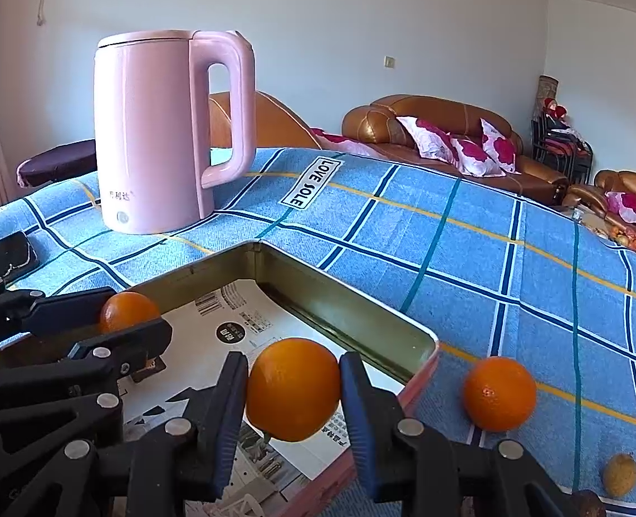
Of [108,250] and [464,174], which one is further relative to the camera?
[464,174]

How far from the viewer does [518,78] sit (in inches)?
118.38

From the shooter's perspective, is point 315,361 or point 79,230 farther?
point 79,230

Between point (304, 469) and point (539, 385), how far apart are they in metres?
0.17

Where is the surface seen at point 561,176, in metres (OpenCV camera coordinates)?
(2.380, -0.815, 2.646)

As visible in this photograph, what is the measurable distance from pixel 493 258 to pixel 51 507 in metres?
0.34

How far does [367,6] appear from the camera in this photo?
2066 mm

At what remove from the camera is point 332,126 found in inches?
96.20

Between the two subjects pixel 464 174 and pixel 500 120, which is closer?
pixel 464 174

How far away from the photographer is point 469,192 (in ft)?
1.18

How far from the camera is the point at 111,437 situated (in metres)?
0.07

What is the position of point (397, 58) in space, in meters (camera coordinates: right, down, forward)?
(0.669, -1.615, 2.384)

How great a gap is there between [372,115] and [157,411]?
7.961 feet

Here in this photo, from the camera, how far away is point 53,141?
5.171 ft

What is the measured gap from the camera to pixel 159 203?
1.060 ft

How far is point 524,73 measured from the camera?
3.02m

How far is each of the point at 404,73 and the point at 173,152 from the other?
2724 millimetres

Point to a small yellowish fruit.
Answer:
(621, 474)
